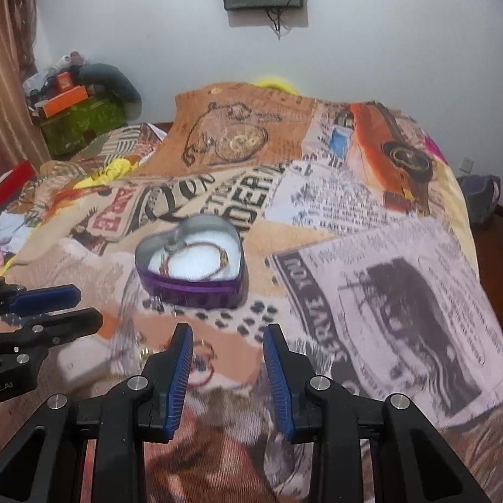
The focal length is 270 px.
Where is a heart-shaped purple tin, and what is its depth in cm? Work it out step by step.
Location: (212, 293)
Opposite edges: (136, 262), (244, 260)
Size in pixels = √((244 − 136)² + (262 − 260)²) = 108 px
Real size ≈ 9.6 cm
Depth = focal length × real size ÷ size in pixels = 270 × 9.6 ÷ 108 = 24.0 cm
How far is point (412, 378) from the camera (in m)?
0.149
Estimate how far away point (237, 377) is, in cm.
17.2
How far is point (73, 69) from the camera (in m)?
1.090
